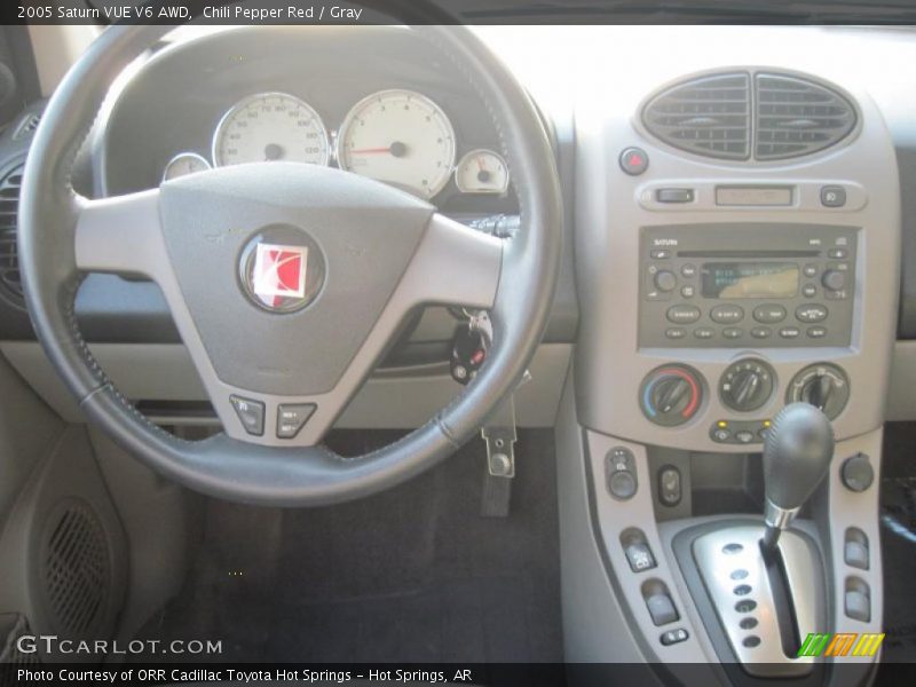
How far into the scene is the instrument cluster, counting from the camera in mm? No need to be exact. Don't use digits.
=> One thousand one hundred sixty-seven millimetres.
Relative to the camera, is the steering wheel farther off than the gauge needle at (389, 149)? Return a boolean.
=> False
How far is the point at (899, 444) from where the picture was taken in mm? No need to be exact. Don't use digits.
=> One thousand four hundred eighteen millimetres.
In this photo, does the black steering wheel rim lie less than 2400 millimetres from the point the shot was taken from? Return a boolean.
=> True
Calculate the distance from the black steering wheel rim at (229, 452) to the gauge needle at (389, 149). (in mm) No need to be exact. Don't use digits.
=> Three hundred thirty-eight millimetres.
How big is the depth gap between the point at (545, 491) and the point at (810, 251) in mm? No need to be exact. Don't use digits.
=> Three hundred seventy-two millimetres.
